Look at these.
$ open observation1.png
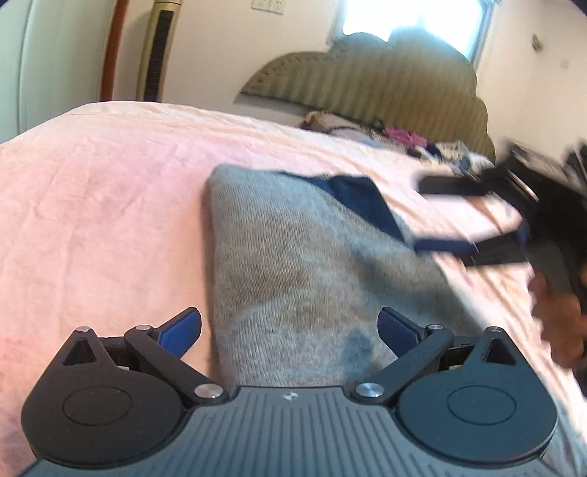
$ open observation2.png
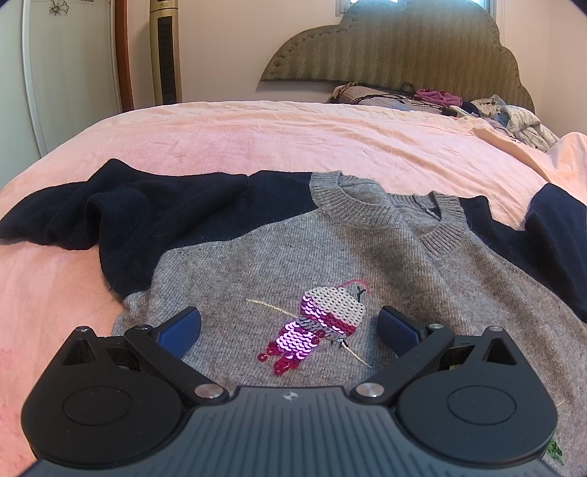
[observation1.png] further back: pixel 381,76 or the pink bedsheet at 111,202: pixel 381,76
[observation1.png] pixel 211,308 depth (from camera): 162 mm
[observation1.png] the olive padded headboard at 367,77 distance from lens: 1298 mm
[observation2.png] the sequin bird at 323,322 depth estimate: 142 mm
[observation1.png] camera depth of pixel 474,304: 241 mm
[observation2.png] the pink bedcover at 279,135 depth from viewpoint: 396 mm
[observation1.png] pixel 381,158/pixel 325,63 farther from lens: pixel 325,63
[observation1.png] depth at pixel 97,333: 121 mm
